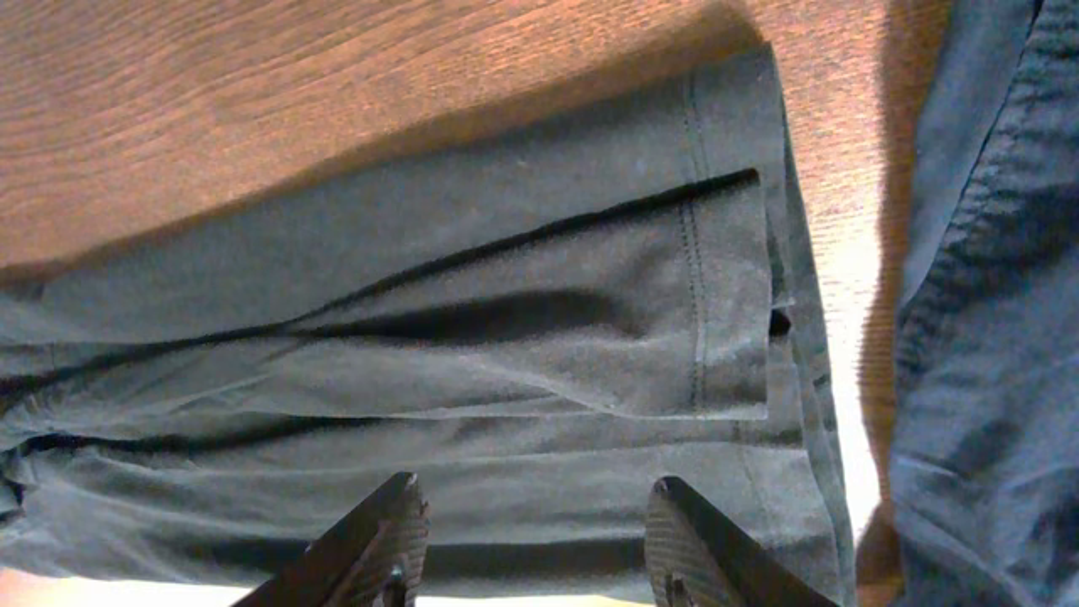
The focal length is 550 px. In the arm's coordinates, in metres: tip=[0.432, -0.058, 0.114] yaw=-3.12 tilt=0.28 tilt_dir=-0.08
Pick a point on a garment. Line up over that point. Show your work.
Garment: pixel (508, 317)
Where the gripper would land: (623, 284)
Offset right in the image ≈ -0.043 m
Offset up in the image ≈ -0.019 m
Image right, in the arm's axes = (cos(yaw), sin(yaw)) = (cos(-3.12), sin(-3.12)) = (-1.000, -0.022)
Image up, in the arm's axes = (-sin(yaw), cos(yaw)) = (0.022, -1.000)
Move = offset right · image right + offset up · image up = -0.043 · (-1.000, -0.022) + (-0.019) · (0.022, -1.000) = (0.043, 0.020) m
New position = tip + move = (0.432, -0.058) + (0.043, 0.020) = (0.475, -0.038) m
Length of the move = √(0.043² + 0.020²) = 0.047 m
Lined up before moving (within 0.02 m)? 0.047 ≥ 0.02, so no
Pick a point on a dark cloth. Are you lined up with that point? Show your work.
Dark cloth: pixel (987, 339)
Where the gripper would land: (623, 284)
Offset right in the image ≈ 0.104 m
Offset up in the image ≈ 0.000 m
Image right, in the arm's axes = (cos(yaw), sin(yaw)) = (cos(-3.12), sin(-3.12)) = (-1.000, -0.022)
Image up, in the arm's axes = (-sin(yaw), cos(yaw)) = (0.022, -1.000)
Move = offset right · image right + offset up · image up = 0.104 · (-1.000, -0.022) + 0.000 · (0.022, -1.000) = (-0.104, -0.002) m
New position = tip + move = (0.432, -0.058) + (-0.104, -0.002) = (0.328, -0.060) m
Length of the move = √((-0.104)² + (-0.002)²) = 0.104 m
Lined up (within 0.02 m)? 0.104 ≥ 0.02, so no
